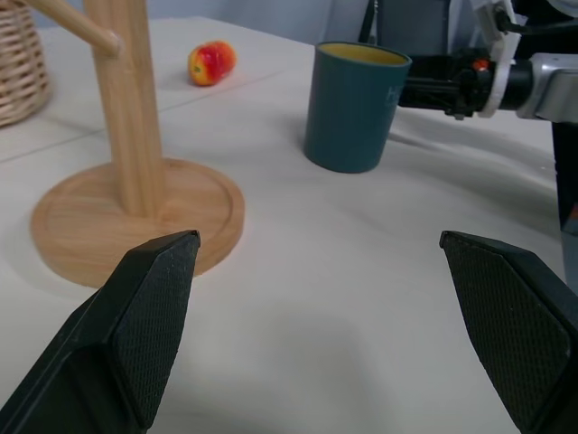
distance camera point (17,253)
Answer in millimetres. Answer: It's 208 mm away.
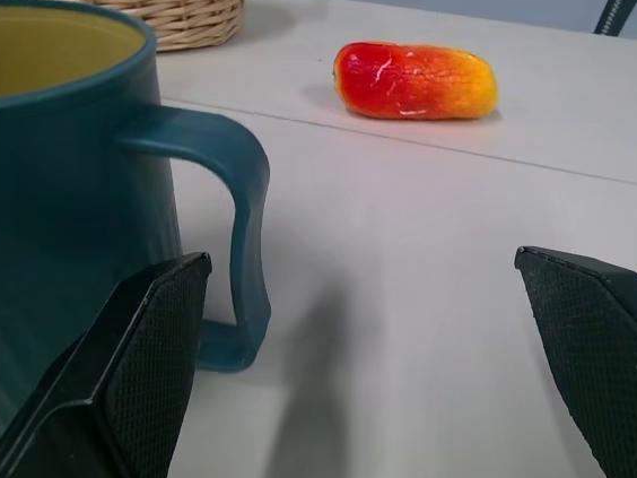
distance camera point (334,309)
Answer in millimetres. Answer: It's 166 mm away.
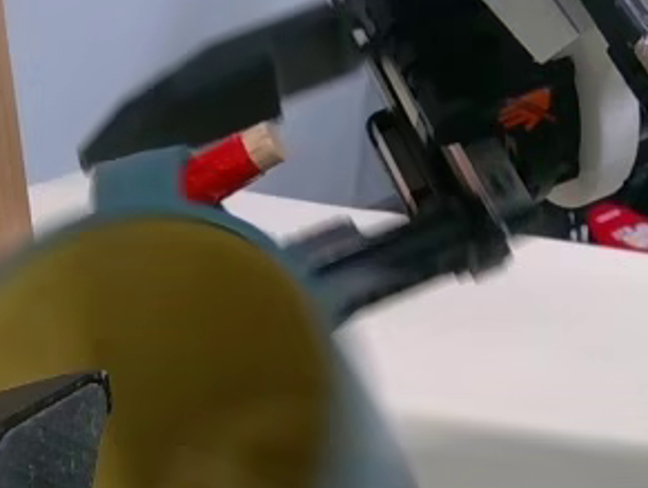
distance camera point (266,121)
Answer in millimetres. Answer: It's 207 mm away.
